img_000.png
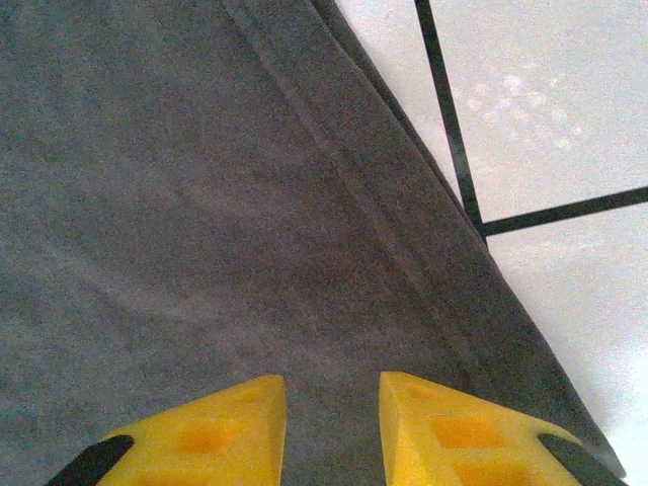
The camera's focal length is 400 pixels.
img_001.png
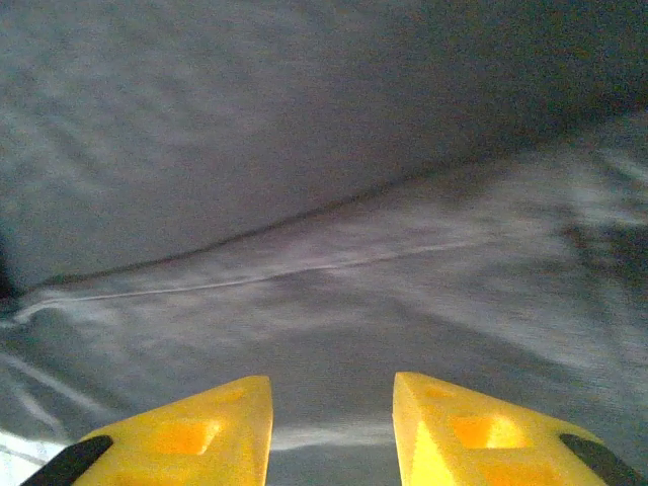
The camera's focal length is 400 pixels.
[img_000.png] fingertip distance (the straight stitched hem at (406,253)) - 1.8 inches
